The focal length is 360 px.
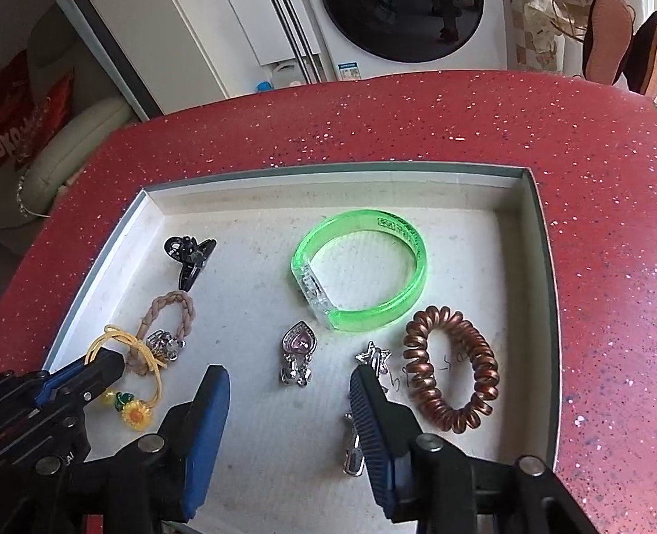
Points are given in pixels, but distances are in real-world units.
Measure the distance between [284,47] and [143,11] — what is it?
519 millimetres

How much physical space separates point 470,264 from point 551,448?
4.34 inches

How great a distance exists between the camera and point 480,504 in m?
0.064

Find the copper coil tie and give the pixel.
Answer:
[451, 371]

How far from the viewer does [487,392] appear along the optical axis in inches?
4.93

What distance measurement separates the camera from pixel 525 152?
0.233 m

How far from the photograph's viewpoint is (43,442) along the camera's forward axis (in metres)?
0.102

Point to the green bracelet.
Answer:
(358,272)

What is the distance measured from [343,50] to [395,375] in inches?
46.72

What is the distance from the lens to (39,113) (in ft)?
3.409

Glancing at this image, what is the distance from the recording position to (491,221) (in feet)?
0.660

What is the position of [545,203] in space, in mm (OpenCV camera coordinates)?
(144, -43, 203)

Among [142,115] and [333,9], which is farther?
[142,115]

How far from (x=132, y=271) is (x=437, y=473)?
10.65 inches

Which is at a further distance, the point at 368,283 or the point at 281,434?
the point at 368,283

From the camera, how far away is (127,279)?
0.255 metres

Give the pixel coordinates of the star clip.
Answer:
(369,360)

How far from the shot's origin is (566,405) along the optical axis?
13.4 cm

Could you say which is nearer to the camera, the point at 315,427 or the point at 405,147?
the point at 315,427

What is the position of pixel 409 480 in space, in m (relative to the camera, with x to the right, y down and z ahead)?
(0.020, 0.048, 0.070)
